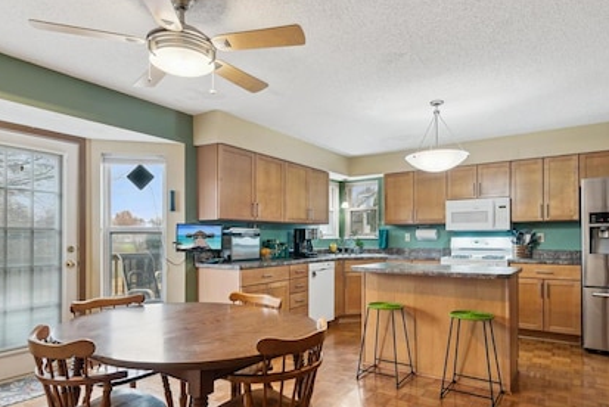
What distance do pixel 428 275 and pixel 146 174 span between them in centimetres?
284

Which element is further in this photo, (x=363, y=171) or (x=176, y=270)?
(x=363, y=171)

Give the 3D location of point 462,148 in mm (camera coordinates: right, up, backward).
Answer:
(2072, 710, -5294)

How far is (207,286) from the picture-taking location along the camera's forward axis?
4.07 m

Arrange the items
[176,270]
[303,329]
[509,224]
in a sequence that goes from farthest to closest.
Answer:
[509,224]
[176,270]
[303,329]

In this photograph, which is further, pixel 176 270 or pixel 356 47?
pixel 176 270

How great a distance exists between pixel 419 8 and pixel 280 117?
2.23 meters

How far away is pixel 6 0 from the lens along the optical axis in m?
2.14

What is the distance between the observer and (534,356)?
12.8 ft

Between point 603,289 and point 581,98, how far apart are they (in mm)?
1892

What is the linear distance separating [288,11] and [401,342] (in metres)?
2.68

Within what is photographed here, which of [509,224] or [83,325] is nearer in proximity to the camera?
[83,325]

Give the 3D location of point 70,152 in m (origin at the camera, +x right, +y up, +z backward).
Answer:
(-2.10, 0.45, -3.62)

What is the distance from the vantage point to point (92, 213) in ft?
12.2

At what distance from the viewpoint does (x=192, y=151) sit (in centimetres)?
420

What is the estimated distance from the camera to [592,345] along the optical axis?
3.93m

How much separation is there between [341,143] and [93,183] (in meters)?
3.03

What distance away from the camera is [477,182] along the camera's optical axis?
515 centimetres

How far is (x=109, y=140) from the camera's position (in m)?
3.83

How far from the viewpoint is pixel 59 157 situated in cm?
359

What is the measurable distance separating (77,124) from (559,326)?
5.16 m

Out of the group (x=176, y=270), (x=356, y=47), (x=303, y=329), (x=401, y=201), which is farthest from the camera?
(x=401, y=201)

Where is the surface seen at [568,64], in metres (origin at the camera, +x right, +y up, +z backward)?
(1.88, 0.98, -2.91)
